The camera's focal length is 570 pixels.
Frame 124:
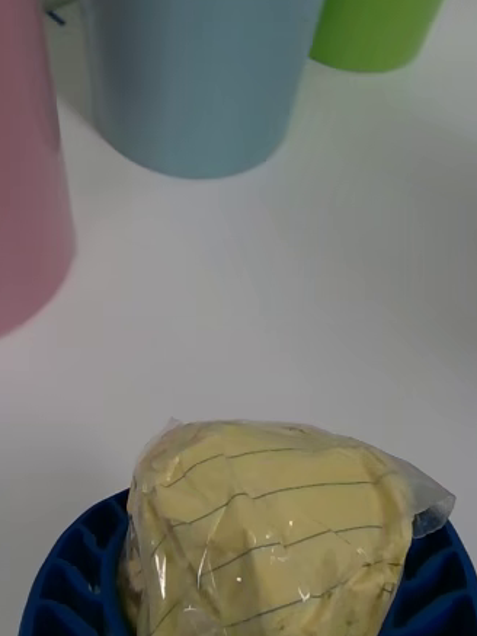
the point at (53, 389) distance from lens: 32 centimetres
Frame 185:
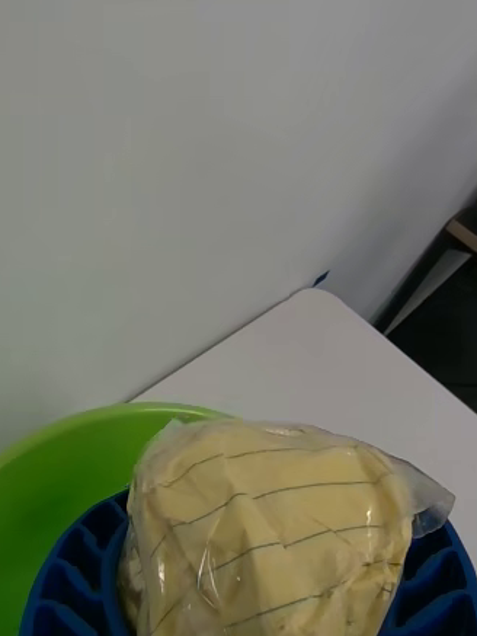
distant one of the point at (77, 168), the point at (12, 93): the point at (77, 168)
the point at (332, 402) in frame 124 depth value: 33 centimetres
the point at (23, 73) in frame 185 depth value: 21 centimetres
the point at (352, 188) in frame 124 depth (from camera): 42 centimetres
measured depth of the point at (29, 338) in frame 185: 33 centimetres
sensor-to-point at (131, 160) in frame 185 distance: 29 centimetres
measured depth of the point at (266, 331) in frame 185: 60 centimetres
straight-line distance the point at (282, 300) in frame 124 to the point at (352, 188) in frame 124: 12 centimetres
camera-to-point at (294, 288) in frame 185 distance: 65 centimetres
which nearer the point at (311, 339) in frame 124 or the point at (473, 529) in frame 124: the point at (473, 529) in frame 124
